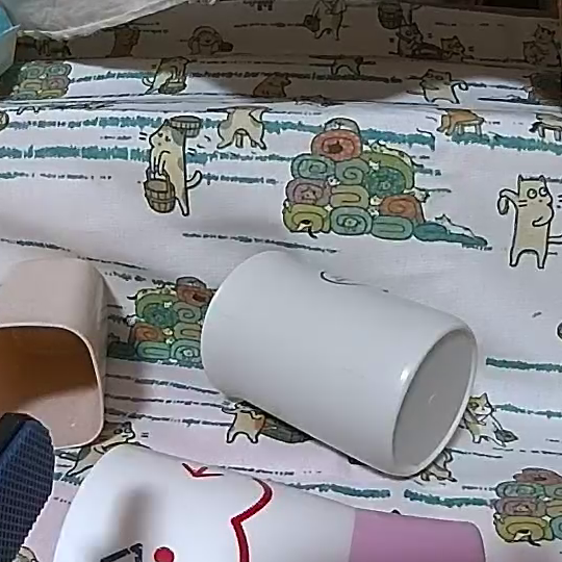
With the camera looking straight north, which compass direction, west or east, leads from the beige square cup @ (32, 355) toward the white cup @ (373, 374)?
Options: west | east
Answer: east
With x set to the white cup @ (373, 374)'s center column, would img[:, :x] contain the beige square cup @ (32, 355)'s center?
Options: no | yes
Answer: yes
